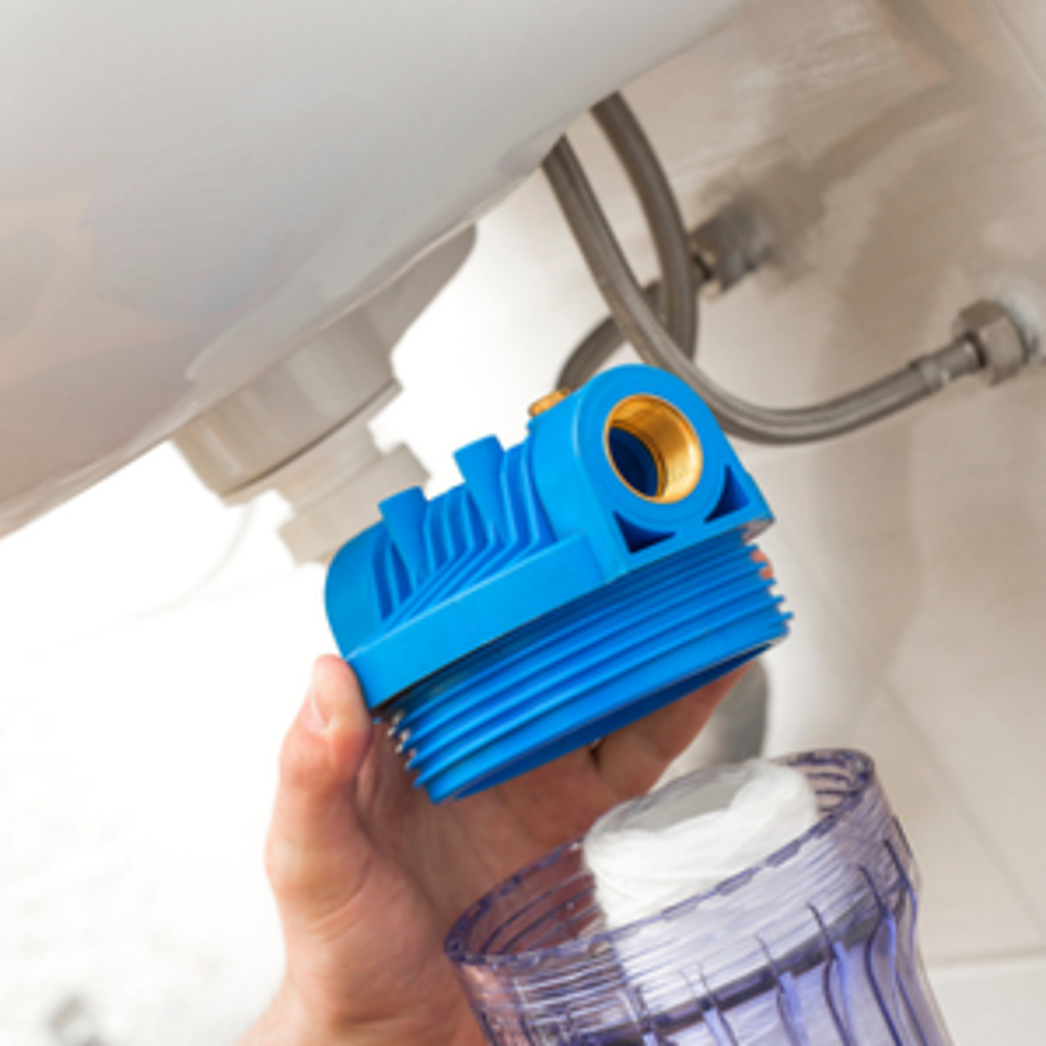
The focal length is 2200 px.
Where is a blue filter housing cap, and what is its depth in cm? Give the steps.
Position in the image: (557, 582)
Endpoints: (369, 704), (743, 467)
Span in the image = sqrt((743 - 369)^2 + (704 - 467)^2) = 443 px
Physical span ≈ 11.5 cm
Depth = focal length * physical span / span in the image = 2200 * 11.5 / 443 = 57.1 cm
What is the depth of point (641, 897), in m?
0.557
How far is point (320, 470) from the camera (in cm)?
68.5
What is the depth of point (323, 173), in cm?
53.6
